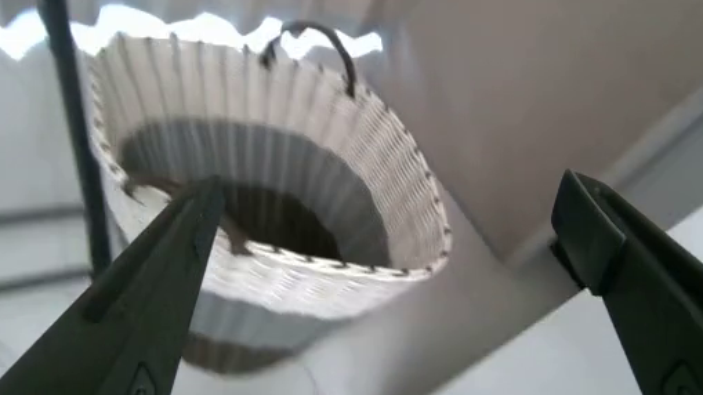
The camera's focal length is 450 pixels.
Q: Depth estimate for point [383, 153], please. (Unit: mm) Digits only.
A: 689
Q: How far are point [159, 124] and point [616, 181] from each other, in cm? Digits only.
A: 91.7
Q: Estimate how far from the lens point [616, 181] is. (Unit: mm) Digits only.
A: 951
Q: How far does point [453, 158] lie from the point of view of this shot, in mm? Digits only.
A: 1280
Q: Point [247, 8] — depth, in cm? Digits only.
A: 129.3
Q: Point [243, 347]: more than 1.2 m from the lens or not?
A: no
